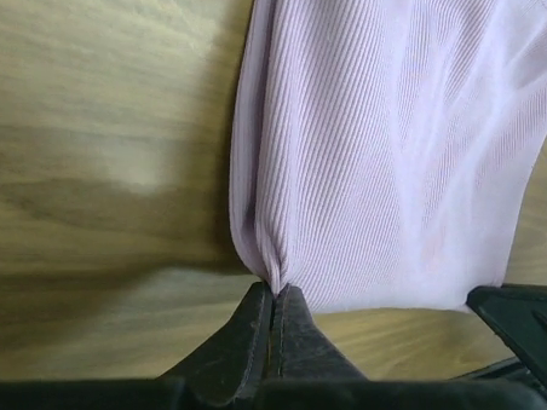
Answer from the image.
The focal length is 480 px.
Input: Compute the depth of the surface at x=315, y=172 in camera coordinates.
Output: ~16.0 centimetres.
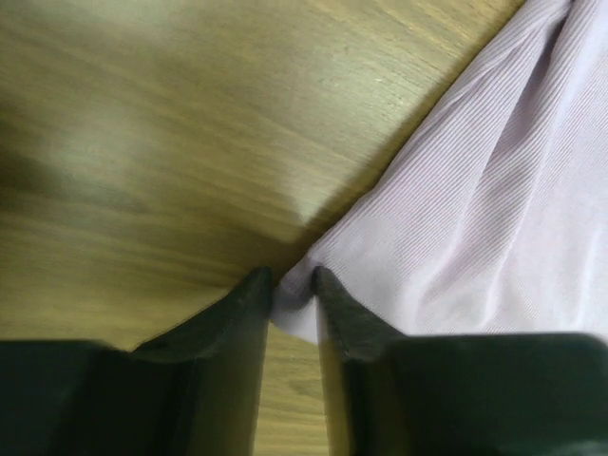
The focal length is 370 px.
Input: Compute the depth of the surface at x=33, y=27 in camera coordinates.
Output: ~9.9 centimetres.
